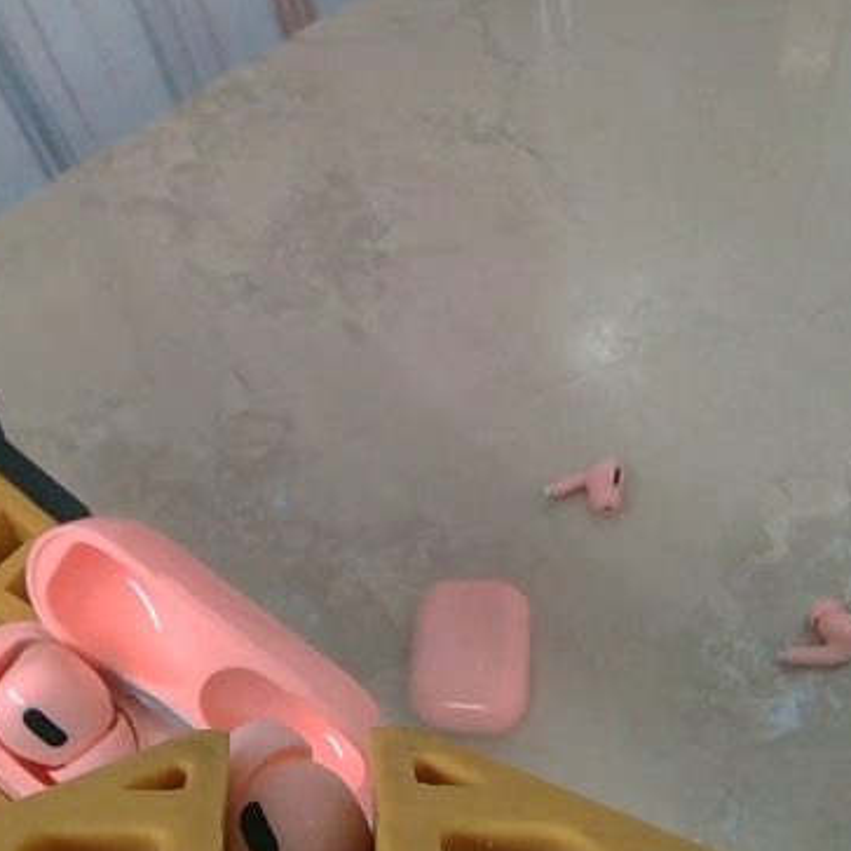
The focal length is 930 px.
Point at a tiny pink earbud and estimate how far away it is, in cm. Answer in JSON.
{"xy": [52, 713], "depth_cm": 12.6}
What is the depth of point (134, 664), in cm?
13.2
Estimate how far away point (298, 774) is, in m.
0.090
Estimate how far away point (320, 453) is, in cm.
44.4
